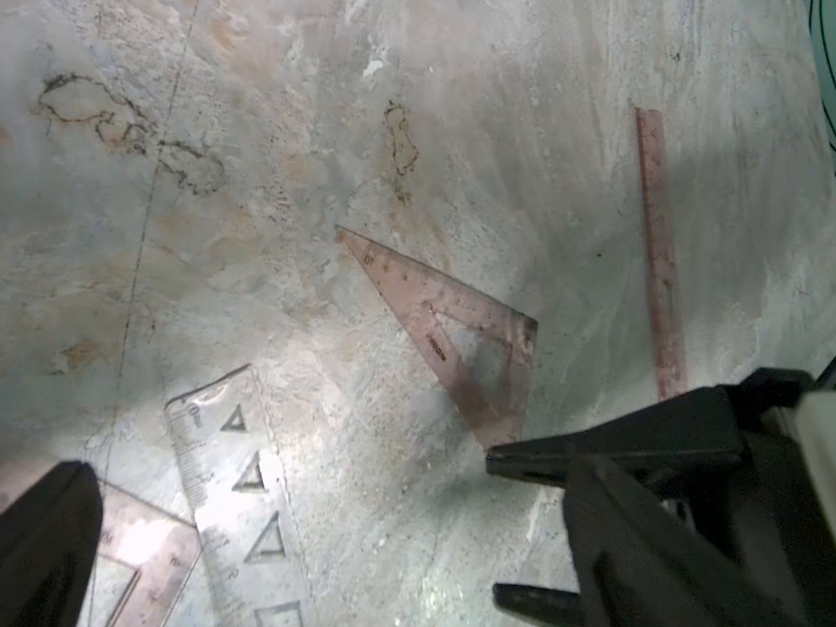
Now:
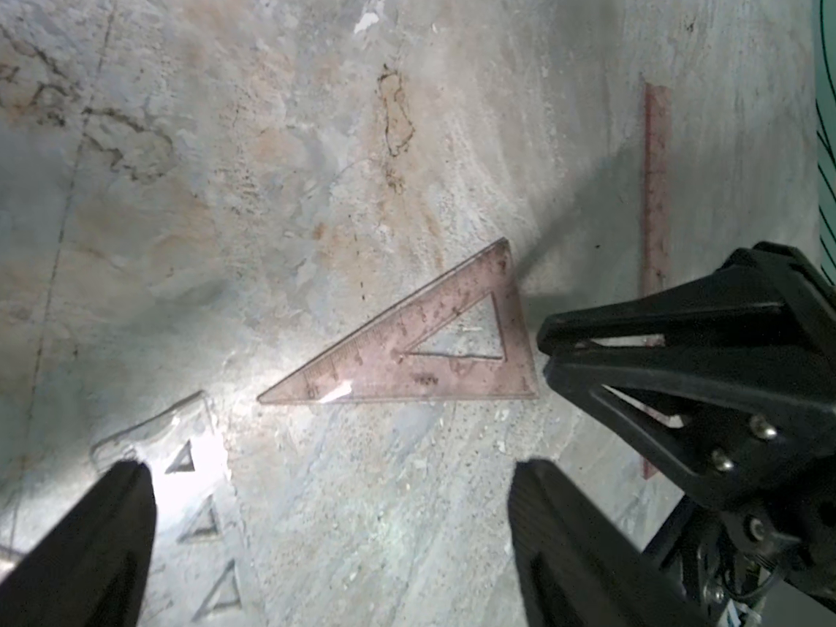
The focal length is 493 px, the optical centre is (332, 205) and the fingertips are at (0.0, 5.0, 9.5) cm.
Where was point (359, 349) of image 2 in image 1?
[377, 337]
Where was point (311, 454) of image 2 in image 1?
[340, 427]
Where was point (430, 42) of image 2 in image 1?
[428, 80]
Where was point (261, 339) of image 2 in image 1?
[295, 324]
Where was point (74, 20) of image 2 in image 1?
[152, 77]
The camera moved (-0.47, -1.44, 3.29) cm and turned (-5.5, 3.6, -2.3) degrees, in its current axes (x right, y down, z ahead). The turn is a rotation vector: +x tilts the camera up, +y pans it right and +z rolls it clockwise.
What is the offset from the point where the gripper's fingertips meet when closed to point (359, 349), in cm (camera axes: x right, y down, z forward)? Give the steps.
Same point in image 1: (377, 337)
Lens distortion: small
With the camera's turn undone = (377, 337) rotated by (5.5, -3.6, 2.3) degrees = (341, 288)
Disparity in y = 288 - 349 = -61 px
Pixels from centre = 288 - 205 = 83 px
Depth = (focal length * move down - pixels from centre * move ahead) / disparity = (493 * (-1.44) - 83 * 3.29) / (-61) = (-709.92 - 273.07) / (-61) = -982.99 / (-61) = 16.1 cm
Right of the camera: about 0.9 cm
Down from the camera: about 4.4 cm
From the fingertips = (right, down, depth) - fingertips = (0.9, 4.4, 16.1) - (0.0, 5.0, 9.5) = (0.9, -0.6, 6.6) cm
Between the fingers? no
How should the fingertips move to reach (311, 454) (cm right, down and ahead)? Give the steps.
Same point in image 1: (340, 427)
Lens distortion: small
With the camera's turn undone = (340, 427) rotated by (5.5, -3.6, 2.3) degrees = (302, 372)
Disparity in y = 372 - 454 = -82 px
Pixels from centre = 372 - 205 = 167 px
Depth = (focal length * move down - pixels from centre * move ahead) / disparity = (493 * (-1.44) - 167 * 3.29) / (-82) = (-709.92 - 549.43) / (-82) = -1259.35 / (-82) = 15.4 cm
Right of the camera: about -0.7 cm
Down from the camera: about 7.3 cm
From the fingertips = (right, down, depth) - fingertips = (-0.7, 7.3, 15.4) - (0.0, 5.0, 9.5) = (-0.7, 2.3, 5.9) cm
Between the fingers? no
